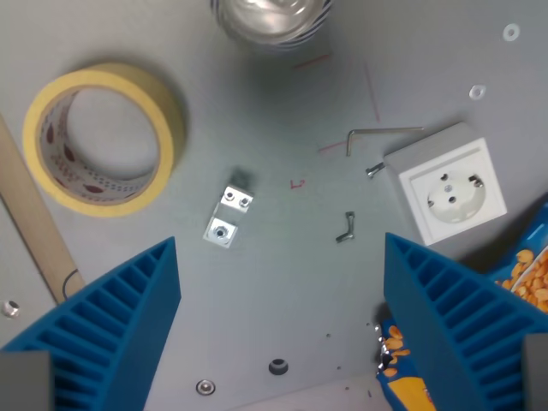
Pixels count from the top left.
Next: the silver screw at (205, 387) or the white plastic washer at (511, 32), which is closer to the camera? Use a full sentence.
For the silver screw at (205, 387) versus the white plastic washer at (511, 32), closer to the camera is the white plastic washer.

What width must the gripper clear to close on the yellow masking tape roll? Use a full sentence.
Edge to edge, the yellow masking tape roll spans 9.6 cm.

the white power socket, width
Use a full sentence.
A gripper closing on the white power socket needs an opening of about 6.3 cm.

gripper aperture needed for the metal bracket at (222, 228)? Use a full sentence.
The metal bracket at (222, 228) is roughly 2.2 cm across.

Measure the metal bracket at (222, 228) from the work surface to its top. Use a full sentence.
The metal bracket at (222, 228) stands 3.1 cm high.

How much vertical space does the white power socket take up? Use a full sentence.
The white power socket rises 5.2 cm from the work surface.

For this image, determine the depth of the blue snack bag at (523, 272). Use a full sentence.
From the lens, the blue snack bag at (523, 272) is about 41.2 cm away.

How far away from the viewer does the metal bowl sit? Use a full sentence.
From where the picture was taken, the metal bowl is about 25.9 cm away.

